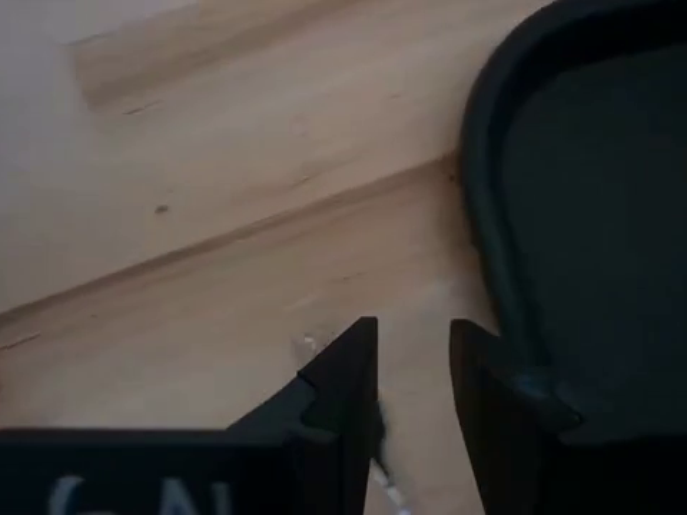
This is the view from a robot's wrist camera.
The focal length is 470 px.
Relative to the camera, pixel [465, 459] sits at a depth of 185 mm.
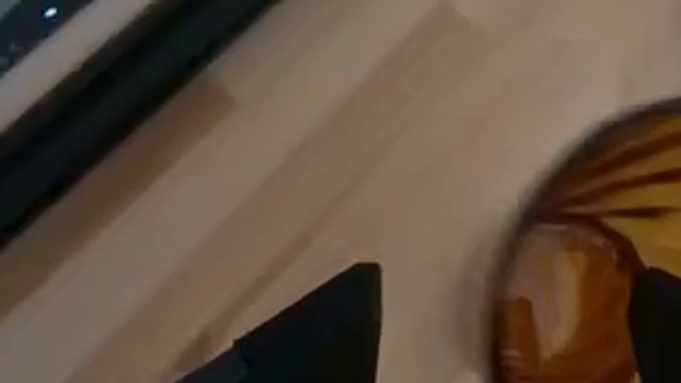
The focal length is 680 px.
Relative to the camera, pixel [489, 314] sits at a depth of 225 mm.
